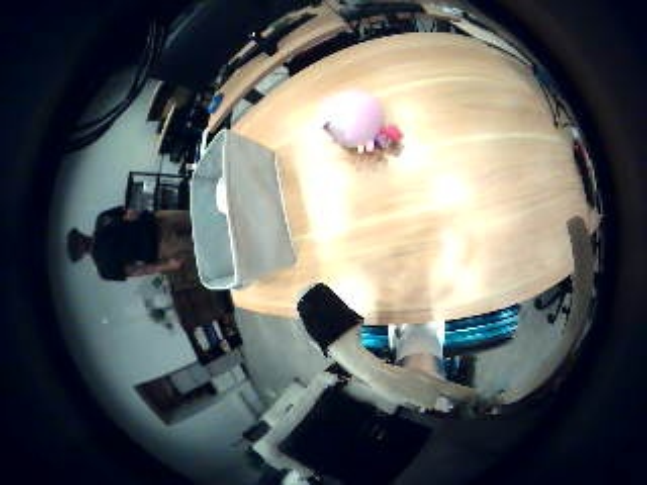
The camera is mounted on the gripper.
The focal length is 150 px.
For the spot at <389, 209> and the spot at <304, 273>, which is farther from the camera?
the spot at <304, 273>
For the spot at <187, 188> and the spot at <364, 205>, which is farther from the camera?
the spot at <187, 188>
Please report the distance between the lens and the spot at <441, 150>. Report lengths in inches.
approximately 8.0in
Report the point-to-point distance between the spot at <364, 205> and the spot at <304, 273>. Report lengths in inches.
approximately 8.3in
How far back from the lens is the spot at <407, 152>, in inches?
approximately 9.2in
What's the as-the-crow-flies distance from the spot at <389, 209> to the spot at <437, 192>, in inches?
approximately 3.6in
